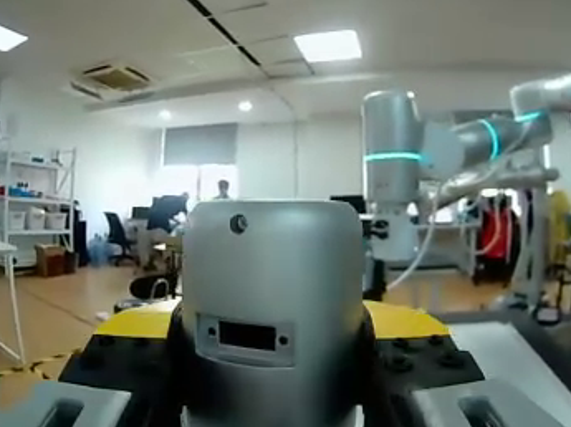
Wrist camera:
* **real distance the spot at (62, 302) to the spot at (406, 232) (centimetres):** 343
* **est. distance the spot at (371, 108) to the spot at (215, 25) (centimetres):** 280
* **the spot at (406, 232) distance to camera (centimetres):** 55
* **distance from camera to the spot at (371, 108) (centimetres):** 56
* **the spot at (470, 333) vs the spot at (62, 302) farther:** spot at (62, 302)
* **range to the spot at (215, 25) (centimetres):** 279
